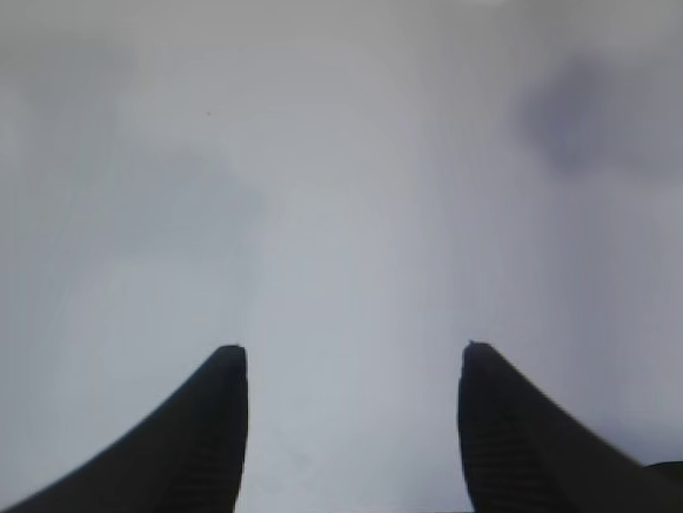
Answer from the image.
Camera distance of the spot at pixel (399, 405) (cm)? 36.2 centimetres
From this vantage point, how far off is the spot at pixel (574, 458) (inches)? 3.1 inches
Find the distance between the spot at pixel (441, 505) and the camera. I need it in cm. 35.7 centimetres
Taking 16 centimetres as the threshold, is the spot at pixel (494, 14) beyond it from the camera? yep
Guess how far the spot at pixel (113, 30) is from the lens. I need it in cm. 40.0 centimetres
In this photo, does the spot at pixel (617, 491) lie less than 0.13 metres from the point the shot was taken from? yep
